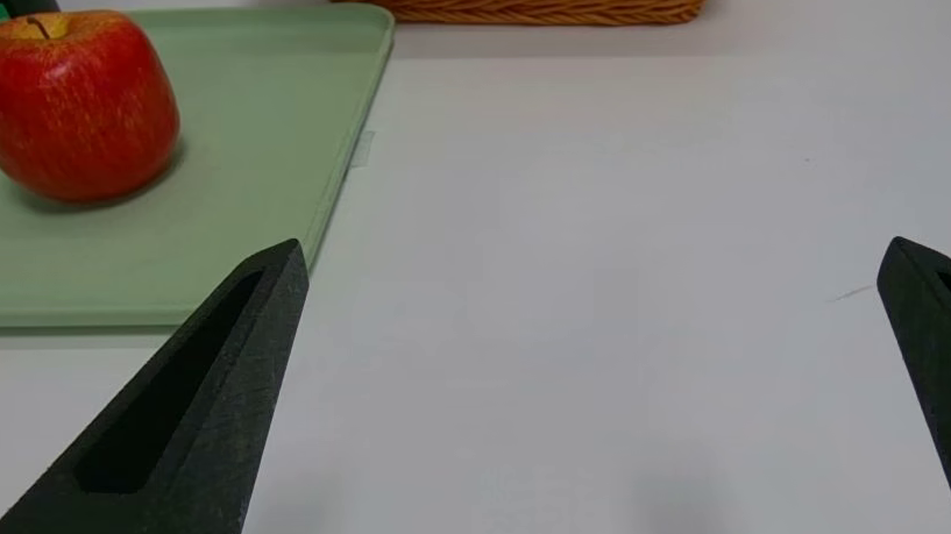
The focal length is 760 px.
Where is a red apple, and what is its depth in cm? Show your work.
Pixel: (61, 79)
Edges: (31, 15), (110, 198)
Apparent span = sqrt((110 - 31)^2 + (198 - 15)^2) = 199 px
Actual span ≈ 7.8 cm
Depth = focal length * actual span / apparent span = 760 * 7.8 / 199 = 29.8 cm
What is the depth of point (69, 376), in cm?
25.4
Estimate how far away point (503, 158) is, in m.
0.34
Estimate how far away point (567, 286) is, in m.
0.28
